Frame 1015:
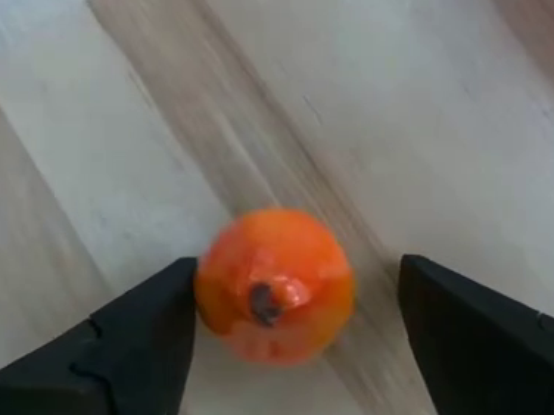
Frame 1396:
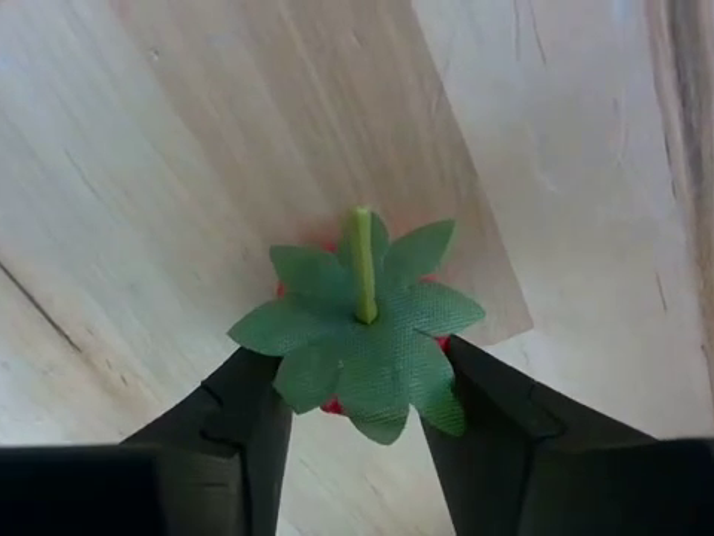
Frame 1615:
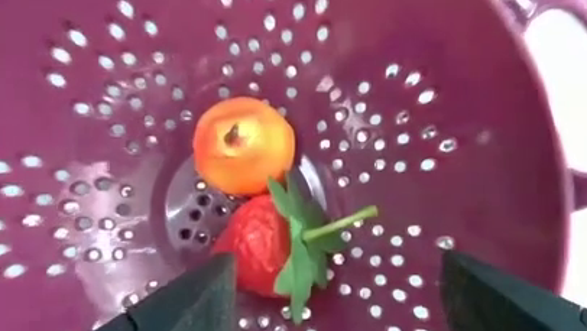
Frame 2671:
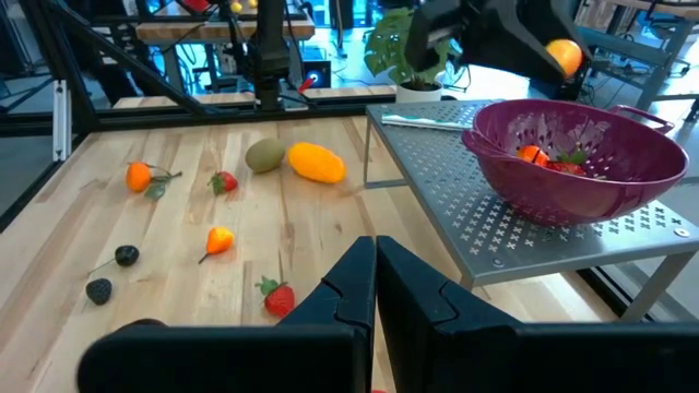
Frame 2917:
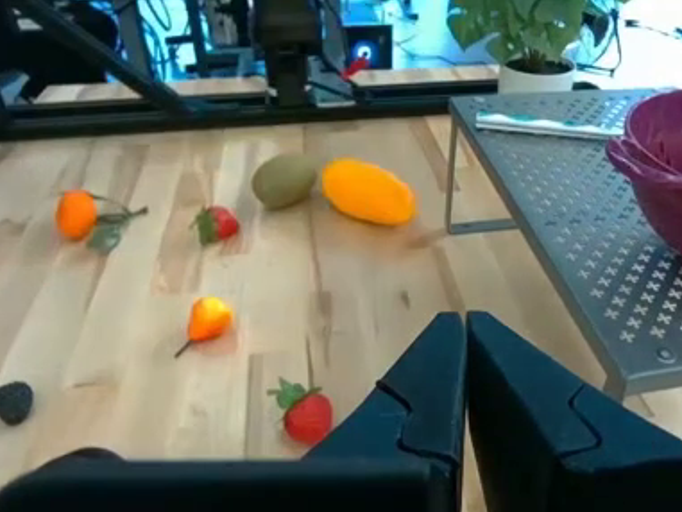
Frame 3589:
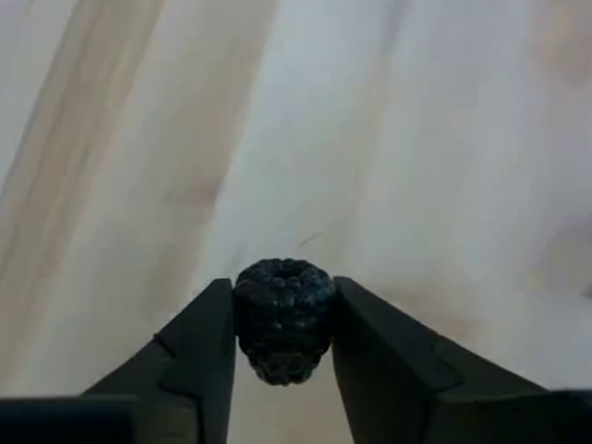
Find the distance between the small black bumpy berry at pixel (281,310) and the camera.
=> 9.2 centimeters
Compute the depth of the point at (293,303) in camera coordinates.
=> 9.2 centimeters
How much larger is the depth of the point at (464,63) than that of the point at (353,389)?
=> 8.2 centimeters
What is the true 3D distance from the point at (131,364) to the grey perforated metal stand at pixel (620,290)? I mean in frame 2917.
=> 34.7 centimeters
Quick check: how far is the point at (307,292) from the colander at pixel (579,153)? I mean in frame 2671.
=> 31.0 centimeters
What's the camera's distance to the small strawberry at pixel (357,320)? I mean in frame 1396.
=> 8.5 centimeters
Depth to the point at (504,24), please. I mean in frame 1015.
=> 11.3 centimeters
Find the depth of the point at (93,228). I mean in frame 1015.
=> 11.0 centimeters
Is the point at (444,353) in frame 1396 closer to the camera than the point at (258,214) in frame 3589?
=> yes
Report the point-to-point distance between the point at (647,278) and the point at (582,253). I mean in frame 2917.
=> 3.6 centimeters
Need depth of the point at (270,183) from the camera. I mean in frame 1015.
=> 11.1 centimeters
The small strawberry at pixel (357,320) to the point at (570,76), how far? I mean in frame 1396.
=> 5.6 centimeters
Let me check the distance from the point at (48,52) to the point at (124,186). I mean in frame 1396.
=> 2.6 centimeters
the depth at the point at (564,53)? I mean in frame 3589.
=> 17.4 centimeters
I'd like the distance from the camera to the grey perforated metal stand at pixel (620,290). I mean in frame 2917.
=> 28.3 centimeters
